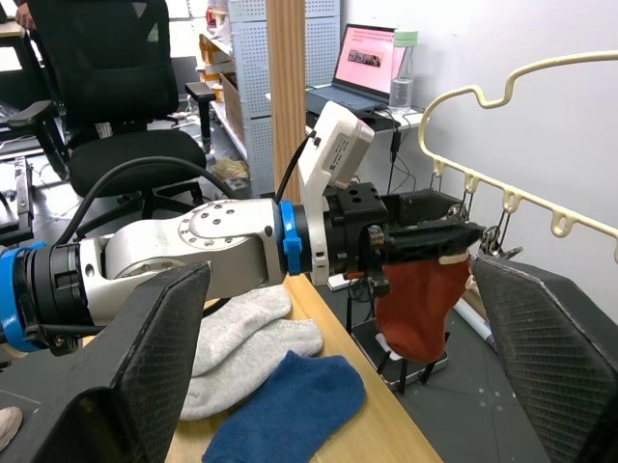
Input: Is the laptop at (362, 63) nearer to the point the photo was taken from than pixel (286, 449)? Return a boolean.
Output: false
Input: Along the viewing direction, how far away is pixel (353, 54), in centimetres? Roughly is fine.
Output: roughly 136 centimetres
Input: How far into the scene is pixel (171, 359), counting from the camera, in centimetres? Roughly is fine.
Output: roughly 8 centimetres
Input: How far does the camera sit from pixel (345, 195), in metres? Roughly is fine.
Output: roughly 0.26 metres
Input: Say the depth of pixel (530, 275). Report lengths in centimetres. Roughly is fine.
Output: roughly 8 centimetres
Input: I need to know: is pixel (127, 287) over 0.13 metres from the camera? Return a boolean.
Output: true
